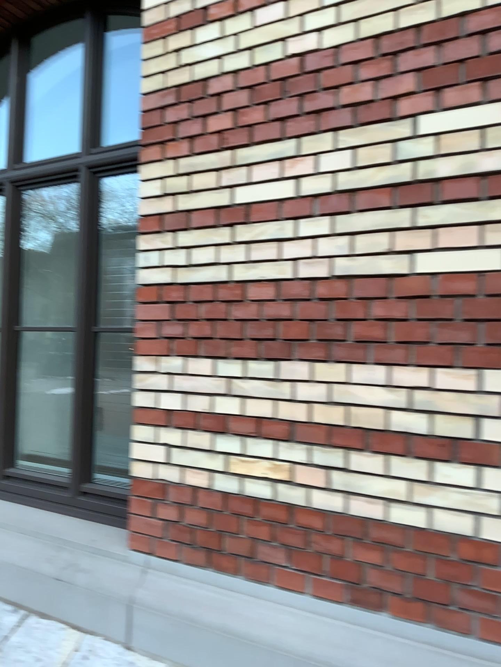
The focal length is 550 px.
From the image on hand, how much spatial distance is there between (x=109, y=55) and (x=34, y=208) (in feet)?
2.90

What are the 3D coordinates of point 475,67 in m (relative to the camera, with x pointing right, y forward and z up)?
(0.67, 1.64, 0.77)

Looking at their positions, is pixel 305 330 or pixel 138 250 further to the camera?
pixel 138 250

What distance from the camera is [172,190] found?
2.18 metres

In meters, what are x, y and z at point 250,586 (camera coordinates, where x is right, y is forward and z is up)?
(0.00, 1.92, -0.91)

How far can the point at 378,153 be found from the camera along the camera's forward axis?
1764 mm

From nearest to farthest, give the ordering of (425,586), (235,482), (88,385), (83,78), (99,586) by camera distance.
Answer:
(425,586) → (235,482) → (99,586) → (88,385) → (83,78)

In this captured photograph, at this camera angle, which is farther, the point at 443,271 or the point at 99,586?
the point at 99,586

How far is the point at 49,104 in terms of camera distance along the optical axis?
3.14 meters

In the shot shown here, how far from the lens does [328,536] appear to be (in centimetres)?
179

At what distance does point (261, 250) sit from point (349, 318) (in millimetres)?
409

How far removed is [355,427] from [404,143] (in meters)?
0.91

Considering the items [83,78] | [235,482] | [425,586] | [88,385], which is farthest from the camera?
[83,78]

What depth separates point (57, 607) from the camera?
2260 millimetres

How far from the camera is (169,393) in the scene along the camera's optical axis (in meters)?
2.13

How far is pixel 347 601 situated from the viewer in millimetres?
1779

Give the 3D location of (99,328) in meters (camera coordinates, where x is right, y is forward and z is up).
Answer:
(-0.75, 2.74, -0.01)

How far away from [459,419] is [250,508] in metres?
0.78

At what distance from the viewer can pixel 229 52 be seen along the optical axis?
2.03 m

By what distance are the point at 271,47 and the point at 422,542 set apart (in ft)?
5.60

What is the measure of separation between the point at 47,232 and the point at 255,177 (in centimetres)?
130

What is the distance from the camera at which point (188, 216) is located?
212cm

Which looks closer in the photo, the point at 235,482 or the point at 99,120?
the point at 235,482
